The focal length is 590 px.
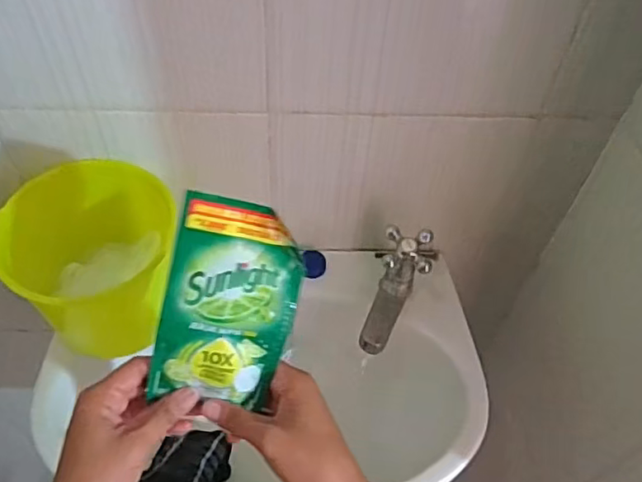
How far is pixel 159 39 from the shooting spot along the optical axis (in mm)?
471

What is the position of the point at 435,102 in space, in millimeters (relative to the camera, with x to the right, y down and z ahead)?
(102, -123, 525)

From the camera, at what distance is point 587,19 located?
0.468 meters

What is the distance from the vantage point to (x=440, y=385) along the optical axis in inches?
23.63

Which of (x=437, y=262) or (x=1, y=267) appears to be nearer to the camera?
(x=1, y=267)

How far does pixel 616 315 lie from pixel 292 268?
33.1 centimetres

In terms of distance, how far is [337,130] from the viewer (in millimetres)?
541

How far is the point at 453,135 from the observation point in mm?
555

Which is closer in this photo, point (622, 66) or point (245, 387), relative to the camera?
point (245, 387)

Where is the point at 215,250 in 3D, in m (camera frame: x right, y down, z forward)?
(-0.072, 0.006, 0.400)

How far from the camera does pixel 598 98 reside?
51.9cm

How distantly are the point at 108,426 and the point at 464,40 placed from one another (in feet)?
1.290

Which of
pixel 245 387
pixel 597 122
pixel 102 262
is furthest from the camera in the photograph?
pixel 102 262

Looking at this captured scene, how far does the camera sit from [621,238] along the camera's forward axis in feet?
1.767

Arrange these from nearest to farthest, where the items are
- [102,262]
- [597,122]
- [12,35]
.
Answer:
[12,35]
[597,122]
[102,262]

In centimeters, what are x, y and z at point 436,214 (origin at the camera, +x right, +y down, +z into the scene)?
(12.6, -2.9, 64.2)

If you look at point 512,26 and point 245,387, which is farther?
point 512,26

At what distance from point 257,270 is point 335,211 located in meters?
0.244

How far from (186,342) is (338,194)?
265 mm

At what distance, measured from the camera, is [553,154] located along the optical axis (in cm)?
57.6

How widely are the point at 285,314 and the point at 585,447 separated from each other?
391 millimetres

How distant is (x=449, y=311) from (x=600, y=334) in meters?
0.150

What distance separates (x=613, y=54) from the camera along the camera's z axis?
0.488 m
